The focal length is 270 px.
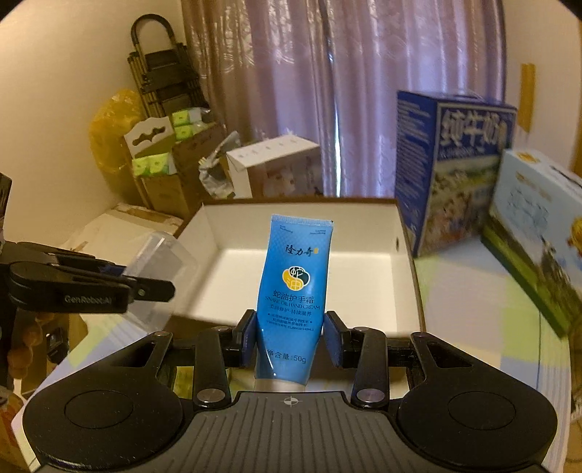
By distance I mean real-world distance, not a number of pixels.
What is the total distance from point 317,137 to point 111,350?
1.44 m

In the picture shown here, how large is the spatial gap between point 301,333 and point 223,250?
0.43 m

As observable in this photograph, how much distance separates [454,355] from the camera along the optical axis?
7.0 cm

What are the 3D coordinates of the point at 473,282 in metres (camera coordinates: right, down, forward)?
(0.317, 0.053, 0.394)

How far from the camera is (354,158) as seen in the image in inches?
55.53

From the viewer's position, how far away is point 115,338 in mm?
390

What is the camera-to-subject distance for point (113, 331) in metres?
0.40

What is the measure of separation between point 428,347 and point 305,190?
0.57 meters

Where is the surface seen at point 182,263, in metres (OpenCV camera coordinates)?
(-0.102, 0.012, 0.241)

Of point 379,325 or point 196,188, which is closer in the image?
point 379,325

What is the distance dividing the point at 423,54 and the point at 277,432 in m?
1.39

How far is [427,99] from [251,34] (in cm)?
144.4

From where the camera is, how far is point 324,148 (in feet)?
4.78

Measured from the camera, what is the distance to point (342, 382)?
1.008ft

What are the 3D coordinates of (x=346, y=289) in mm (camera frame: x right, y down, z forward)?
(88, 60, 424)

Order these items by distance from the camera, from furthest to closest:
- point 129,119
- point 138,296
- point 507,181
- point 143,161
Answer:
1. point 129,119
2. point 143,161
3. point 507,181
4. point 138,296

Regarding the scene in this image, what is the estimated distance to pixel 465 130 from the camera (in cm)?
31.5

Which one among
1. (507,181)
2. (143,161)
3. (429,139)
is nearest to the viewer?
(429,139)

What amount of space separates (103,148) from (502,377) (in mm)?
1690

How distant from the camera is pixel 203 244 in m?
0.48

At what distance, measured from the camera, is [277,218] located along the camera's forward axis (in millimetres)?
177

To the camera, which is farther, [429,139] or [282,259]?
[429,139]

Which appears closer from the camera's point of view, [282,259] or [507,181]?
[282,259]
